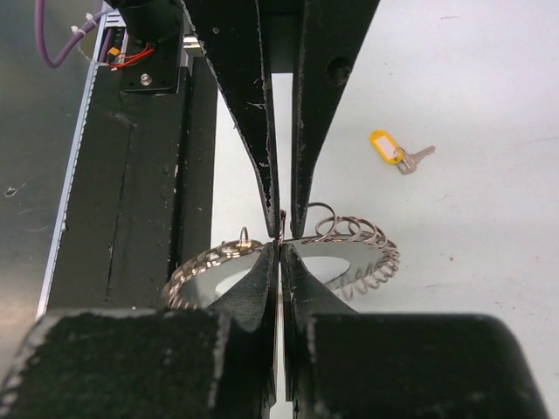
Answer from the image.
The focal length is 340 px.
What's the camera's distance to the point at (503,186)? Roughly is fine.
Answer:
About 37 cm.
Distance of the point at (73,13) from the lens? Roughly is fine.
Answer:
About 48 cm.
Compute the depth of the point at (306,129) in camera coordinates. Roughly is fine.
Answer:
About 12 cm.
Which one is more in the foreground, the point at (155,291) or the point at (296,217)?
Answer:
The point at (296,217).
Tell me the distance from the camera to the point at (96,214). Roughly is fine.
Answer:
About 37 cm.
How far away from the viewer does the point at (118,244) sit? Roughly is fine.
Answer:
About 36 cm.
